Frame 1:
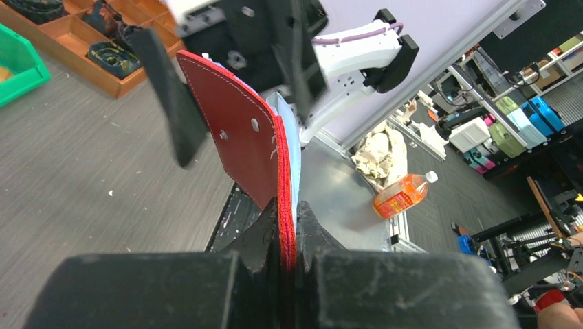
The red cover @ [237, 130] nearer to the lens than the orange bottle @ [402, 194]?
yes
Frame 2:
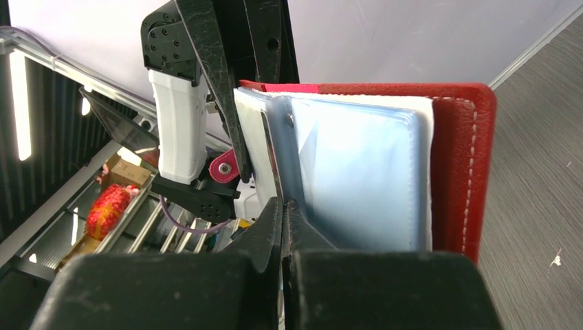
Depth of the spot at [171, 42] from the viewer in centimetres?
28.8 centimetres
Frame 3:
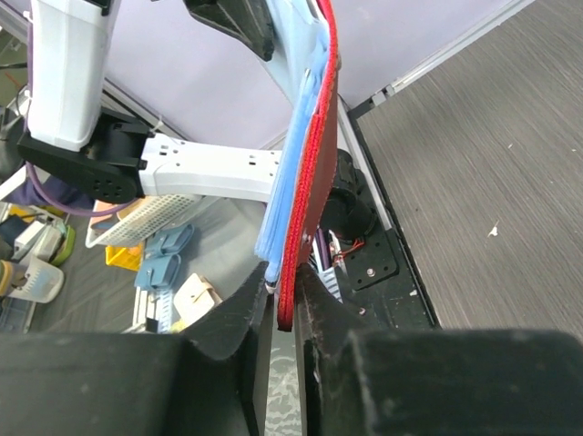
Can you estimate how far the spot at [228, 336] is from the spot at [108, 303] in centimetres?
287.4 centimetres
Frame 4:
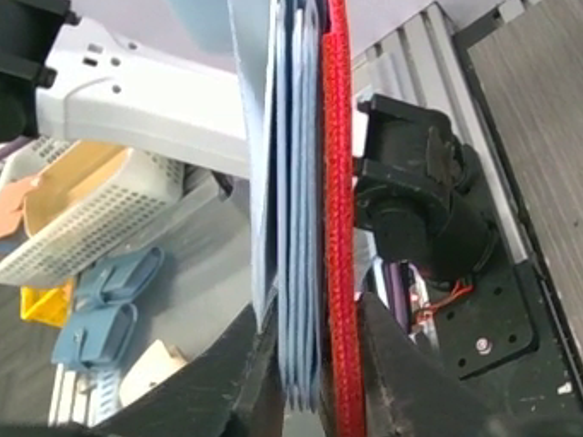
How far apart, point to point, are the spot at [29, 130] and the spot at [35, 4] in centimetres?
7.4 centimetres
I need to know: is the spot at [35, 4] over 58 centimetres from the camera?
no
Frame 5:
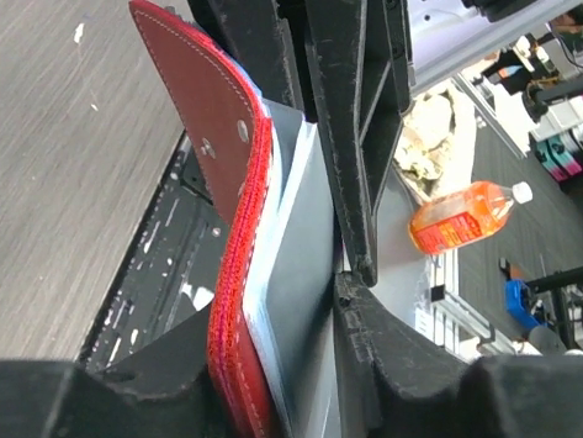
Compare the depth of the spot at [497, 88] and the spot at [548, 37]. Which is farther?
the spot at [497, 88]
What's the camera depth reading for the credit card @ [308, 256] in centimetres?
12.2 centimetres
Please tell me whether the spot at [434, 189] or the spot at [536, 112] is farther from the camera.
the spot at [536, 112]
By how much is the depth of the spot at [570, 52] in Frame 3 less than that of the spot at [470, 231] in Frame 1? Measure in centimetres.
283.4 centimetres
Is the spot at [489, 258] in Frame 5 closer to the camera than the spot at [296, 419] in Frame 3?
no
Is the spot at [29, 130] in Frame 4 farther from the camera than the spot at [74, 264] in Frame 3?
no
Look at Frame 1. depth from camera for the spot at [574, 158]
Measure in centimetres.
410.9 centimetres
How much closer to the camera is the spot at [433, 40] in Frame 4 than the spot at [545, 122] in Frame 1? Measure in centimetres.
332.5 centimetres
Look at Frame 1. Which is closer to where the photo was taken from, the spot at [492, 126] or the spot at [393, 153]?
the spot at [393, 153]
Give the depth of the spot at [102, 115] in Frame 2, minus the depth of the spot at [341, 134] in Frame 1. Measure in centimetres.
-30.9 centimetres
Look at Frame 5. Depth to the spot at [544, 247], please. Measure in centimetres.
420.0 centimetres
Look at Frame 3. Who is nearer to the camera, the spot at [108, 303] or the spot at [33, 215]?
the spot at [108, 303]
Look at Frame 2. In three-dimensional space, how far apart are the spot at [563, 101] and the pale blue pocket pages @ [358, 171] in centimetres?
47.4 centimetres
